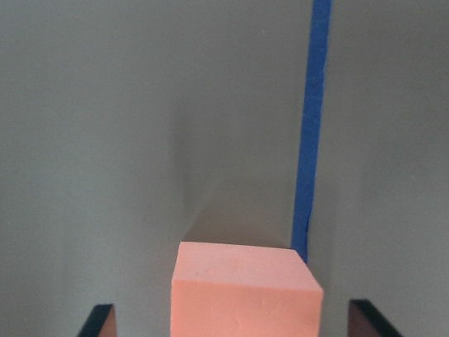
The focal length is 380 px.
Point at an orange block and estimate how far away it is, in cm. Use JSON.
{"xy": [247, 301], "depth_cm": 15.1}
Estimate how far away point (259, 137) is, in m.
0.201
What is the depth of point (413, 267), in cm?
20.6
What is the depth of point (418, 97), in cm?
19.8
